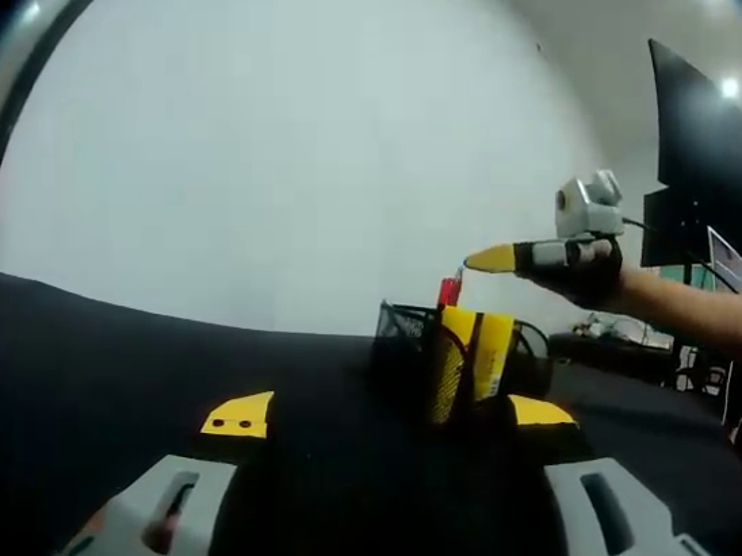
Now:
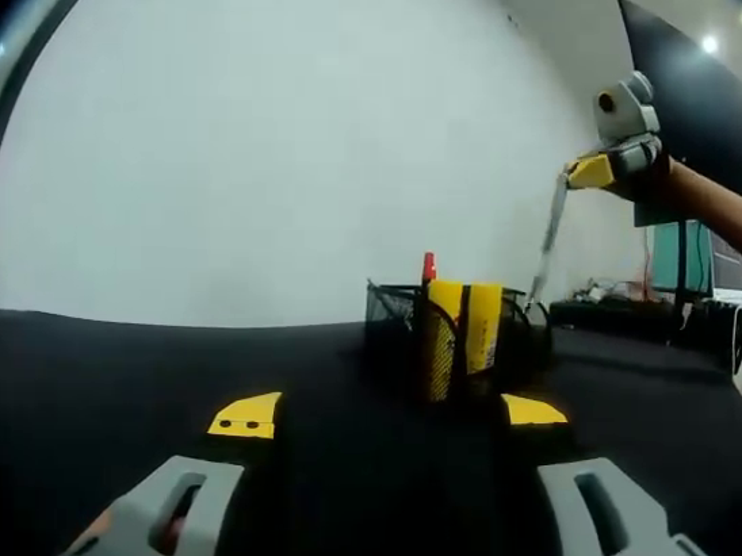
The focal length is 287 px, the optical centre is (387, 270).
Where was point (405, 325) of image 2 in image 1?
[414, 345]
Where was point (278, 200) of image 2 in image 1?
[297, 205]
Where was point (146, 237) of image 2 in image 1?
[160, 223]
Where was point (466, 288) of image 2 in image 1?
[479, 316]
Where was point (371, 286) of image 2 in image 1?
[385, 305]
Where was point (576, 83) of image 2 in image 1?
[599, 120]
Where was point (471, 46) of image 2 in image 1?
[501, 72]
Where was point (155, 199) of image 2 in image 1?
[173, 186]
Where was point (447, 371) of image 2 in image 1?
[453, 396]
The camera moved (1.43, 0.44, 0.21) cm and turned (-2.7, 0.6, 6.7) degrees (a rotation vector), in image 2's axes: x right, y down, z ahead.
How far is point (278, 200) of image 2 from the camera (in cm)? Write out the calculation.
Match in image 1: (297, 205)
Lens distortion: too large to triangulate
Depth ≈ 46.8 cm
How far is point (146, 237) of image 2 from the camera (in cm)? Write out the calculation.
Match in image 1: (160, 223)
Lens distortion: too large to triangulate
Depth ≈ 33.0 cm
